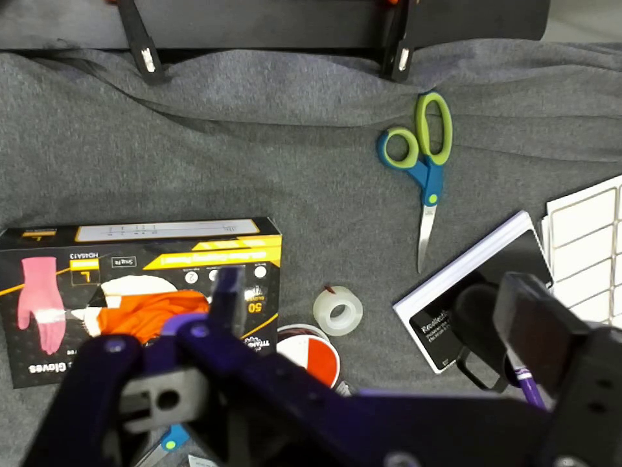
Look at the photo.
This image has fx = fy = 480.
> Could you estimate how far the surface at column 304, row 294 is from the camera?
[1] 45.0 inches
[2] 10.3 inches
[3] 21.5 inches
3
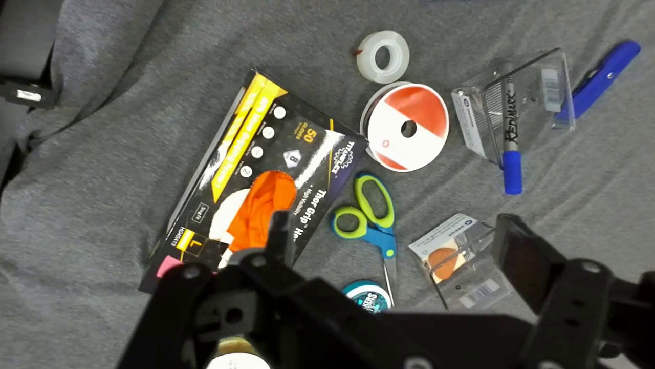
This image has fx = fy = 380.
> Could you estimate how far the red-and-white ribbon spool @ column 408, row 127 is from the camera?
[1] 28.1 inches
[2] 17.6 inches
2
